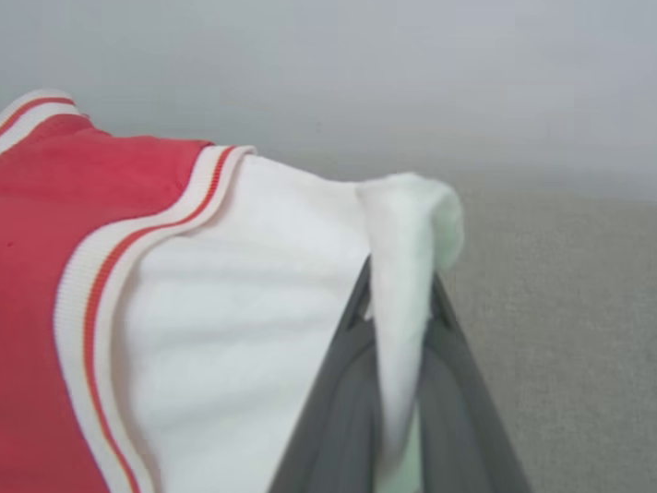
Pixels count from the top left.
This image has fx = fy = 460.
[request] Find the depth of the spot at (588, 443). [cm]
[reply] 24.5 cm
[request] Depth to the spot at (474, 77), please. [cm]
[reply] 44.6 cm
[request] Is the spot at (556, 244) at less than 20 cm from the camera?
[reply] No
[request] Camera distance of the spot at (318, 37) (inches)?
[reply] 18.0 in
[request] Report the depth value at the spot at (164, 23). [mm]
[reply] 491 mm
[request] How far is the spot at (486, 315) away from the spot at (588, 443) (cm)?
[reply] 9.9 cm
